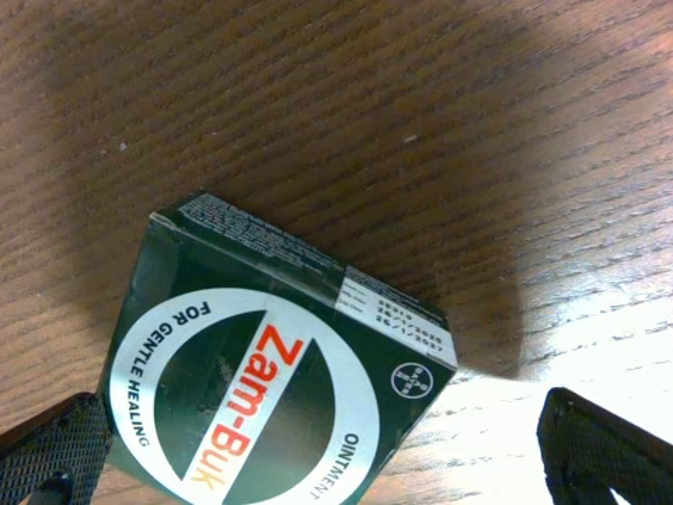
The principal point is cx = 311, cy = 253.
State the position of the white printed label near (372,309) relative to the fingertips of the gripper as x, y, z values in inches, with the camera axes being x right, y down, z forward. (0.5, -0.9, -0.3)
